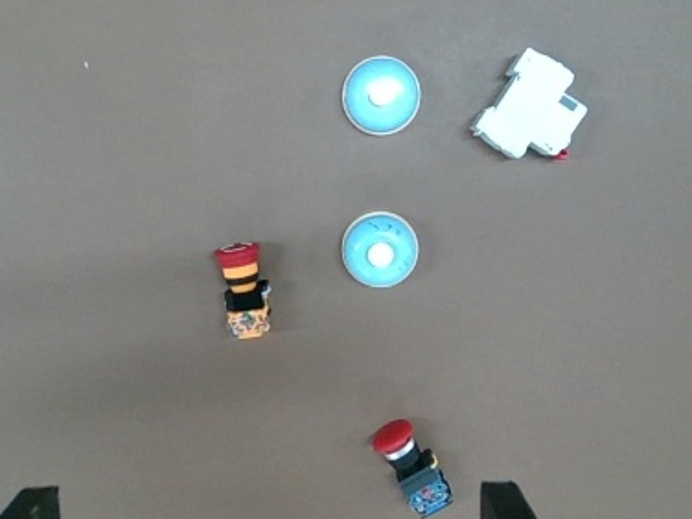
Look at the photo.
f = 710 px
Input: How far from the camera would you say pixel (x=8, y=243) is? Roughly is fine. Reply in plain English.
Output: The camera is separated from pixel (x=8, y=243) by 62 centimeters.
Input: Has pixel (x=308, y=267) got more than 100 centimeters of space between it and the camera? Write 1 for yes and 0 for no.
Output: 0
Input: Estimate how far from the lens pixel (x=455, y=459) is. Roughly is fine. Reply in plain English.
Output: From where the picture was taken, pixel (x=455, y=459) is about 64 centimeters away.
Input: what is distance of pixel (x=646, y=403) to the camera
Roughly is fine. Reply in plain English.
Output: The range from the camera to pixel (x=646, y=403) is 63 centimeters.
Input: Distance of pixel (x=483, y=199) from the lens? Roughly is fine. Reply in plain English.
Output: Relative to the camera, pixel (x=483, y=199) sits at a depth of 60 centimeters.
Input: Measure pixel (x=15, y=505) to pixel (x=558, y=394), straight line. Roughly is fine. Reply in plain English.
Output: The real-world distance between pixel (x=15, y=505) and pixel (x=558, y=394) is approximately 55 centimeters.
